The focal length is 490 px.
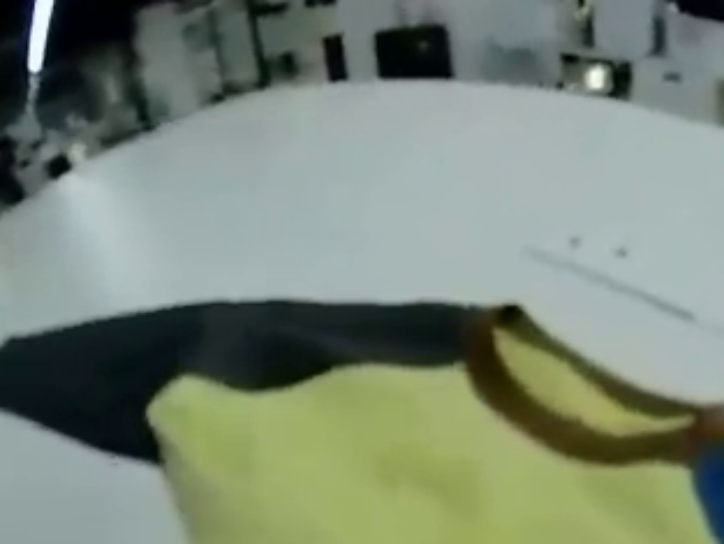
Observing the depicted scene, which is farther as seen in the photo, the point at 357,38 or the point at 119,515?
the point at 357,38

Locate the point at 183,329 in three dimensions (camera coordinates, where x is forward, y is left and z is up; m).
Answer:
(0.317, 0.122, -0.034)

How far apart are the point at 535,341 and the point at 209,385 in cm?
16.3

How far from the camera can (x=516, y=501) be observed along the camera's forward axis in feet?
0.509

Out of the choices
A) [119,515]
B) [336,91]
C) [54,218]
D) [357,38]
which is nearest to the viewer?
[119,515]

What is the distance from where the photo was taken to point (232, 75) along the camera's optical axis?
17.300 feet

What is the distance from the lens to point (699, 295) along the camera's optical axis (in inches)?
9.91

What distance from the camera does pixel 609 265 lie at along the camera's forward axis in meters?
0.295

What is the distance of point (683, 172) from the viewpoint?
449 millimetres

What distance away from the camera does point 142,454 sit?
22.2 centimetres

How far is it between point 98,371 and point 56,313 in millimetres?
169

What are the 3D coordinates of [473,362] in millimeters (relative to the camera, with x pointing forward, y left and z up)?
(225, -53, -43)

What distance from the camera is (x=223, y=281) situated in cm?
37.4

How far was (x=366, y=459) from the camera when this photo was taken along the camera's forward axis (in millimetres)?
187

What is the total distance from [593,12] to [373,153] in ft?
6.413

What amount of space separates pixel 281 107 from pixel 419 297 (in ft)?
3.346

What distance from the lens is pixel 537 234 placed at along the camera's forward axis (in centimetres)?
34.6

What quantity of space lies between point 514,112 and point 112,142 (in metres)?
5.242

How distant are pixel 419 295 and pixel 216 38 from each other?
19.049 feet

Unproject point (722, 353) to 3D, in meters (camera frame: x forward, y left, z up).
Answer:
(0.207, -0.192, -0.033)

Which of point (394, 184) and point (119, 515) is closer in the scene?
point (119, 515)

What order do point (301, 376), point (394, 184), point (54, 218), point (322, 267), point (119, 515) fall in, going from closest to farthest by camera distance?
point (119, 515) → point (301, 376) → point (322, 267) → point (394, 184) → point (54, 218)

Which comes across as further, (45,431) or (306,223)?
(306,223)
